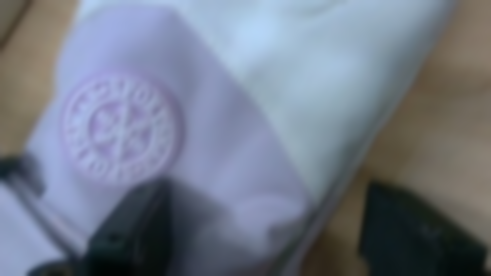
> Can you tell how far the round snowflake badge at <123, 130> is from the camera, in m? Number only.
0.096
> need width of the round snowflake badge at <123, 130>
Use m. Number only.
0.032
